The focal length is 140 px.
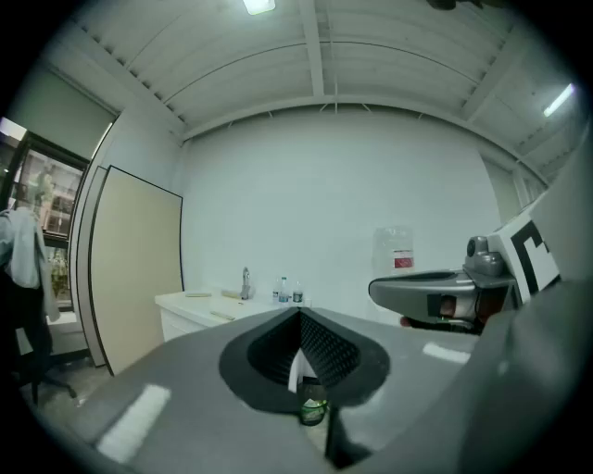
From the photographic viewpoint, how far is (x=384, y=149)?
104.3cm

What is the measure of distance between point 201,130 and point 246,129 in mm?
686

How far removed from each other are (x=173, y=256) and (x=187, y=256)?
152 mm

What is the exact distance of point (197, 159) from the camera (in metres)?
1.443

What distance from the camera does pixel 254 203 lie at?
1.190 metres

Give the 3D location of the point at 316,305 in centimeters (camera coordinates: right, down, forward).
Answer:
(13.9, 51.2, 98.7)

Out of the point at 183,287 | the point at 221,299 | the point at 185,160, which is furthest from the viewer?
the point at 185,160

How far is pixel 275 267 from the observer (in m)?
1.081

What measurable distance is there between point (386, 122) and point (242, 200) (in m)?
1.688

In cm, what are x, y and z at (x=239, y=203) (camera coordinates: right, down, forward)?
(-54.0, -31.5, 121.9)

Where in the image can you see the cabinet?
(193, 306)

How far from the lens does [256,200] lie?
3.906ft

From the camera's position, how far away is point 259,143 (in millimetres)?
1287

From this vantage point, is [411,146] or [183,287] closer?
[411,146]

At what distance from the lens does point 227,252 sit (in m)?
1.175

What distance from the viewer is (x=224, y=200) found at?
125.7cm

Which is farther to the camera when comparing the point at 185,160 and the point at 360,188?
the point at 185,160

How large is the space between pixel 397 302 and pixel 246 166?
1525 mm
